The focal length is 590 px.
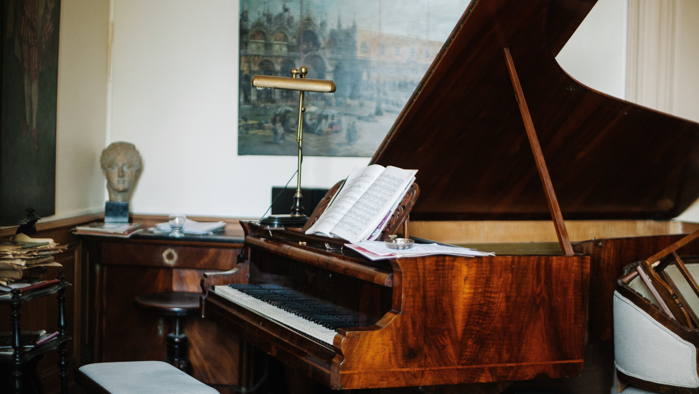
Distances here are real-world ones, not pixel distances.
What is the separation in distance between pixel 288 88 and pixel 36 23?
1.30 metres

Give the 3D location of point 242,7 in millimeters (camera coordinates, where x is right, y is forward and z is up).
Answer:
(-673, 3739, 1196)

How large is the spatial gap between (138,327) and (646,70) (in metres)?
3.45

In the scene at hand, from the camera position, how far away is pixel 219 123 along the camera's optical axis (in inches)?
150

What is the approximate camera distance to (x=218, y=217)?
150 inches

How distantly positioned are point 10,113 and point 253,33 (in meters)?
1.53

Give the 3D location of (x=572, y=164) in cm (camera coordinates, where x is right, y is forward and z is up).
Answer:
(109, 285, 16)

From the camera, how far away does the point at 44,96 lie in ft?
9.83

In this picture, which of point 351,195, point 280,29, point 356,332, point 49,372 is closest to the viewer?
point 356,332

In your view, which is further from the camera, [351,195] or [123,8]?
[123,8]

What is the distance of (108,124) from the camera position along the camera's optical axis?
3.79m

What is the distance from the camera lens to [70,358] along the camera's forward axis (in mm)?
3274

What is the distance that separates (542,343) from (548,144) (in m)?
1.20

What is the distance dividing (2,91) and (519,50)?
7.20ft

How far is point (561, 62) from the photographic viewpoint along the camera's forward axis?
3.85m

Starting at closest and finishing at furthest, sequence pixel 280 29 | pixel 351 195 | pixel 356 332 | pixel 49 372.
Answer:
pixel 356 332
pixel 351 195
pixel 49 372
pixel 280 29

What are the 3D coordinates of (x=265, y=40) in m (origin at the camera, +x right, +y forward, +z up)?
(-0.53, 3.73, 0.99)

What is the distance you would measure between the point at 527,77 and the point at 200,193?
2.33m

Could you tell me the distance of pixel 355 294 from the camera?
6.20 feet

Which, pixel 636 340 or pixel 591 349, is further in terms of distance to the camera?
pixel 591 349

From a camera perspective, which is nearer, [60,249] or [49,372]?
[60,249]

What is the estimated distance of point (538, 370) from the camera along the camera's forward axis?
5.70ft

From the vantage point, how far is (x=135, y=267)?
3246 millimetres
